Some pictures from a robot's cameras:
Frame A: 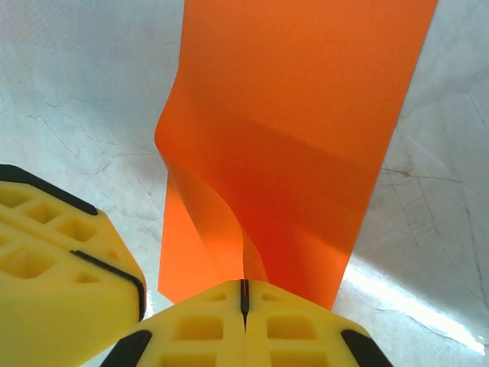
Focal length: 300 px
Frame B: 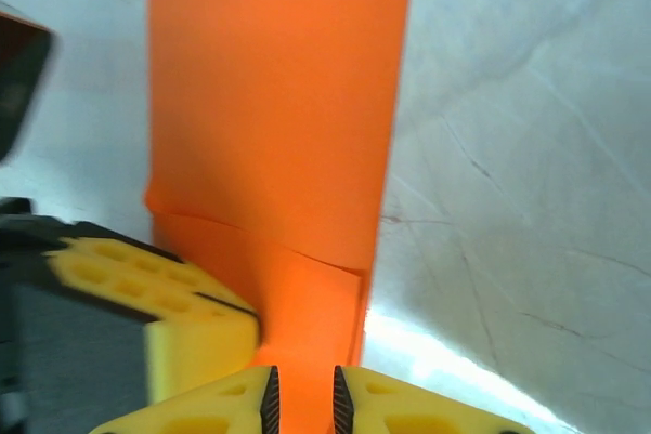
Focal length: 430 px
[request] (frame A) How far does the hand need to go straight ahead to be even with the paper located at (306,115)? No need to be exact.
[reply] 41 mm
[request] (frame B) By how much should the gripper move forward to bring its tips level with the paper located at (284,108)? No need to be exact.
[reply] 55 mm
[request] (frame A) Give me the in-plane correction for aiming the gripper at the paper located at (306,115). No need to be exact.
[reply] 22 mm to the right, 47 mm up
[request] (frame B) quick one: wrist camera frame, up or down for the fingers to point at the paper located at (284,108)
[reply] up
